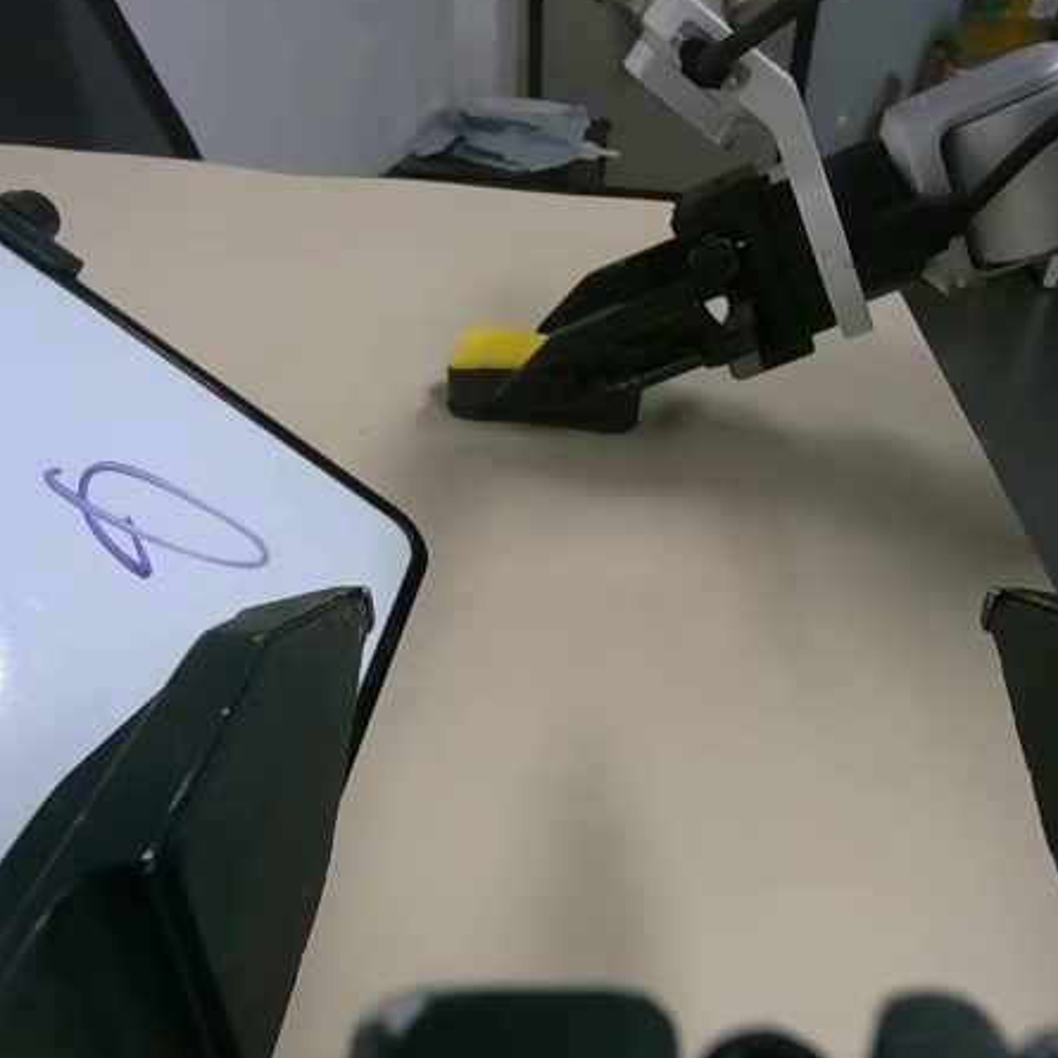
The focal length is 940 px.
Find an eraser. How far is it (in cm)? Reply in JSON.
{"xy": [500, 360], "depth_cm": 32.8}
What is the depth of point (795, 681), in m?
0.233
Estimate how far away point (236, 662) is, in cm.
7.3
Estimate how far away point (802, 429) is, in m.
0.339
